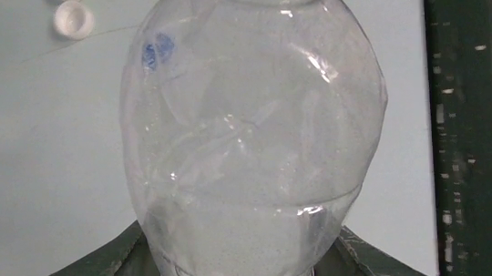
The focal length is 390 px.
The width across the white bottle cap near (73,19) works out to 3.5 centimetres.
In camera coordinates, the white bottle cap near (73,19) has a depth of 34.9 centimetres.
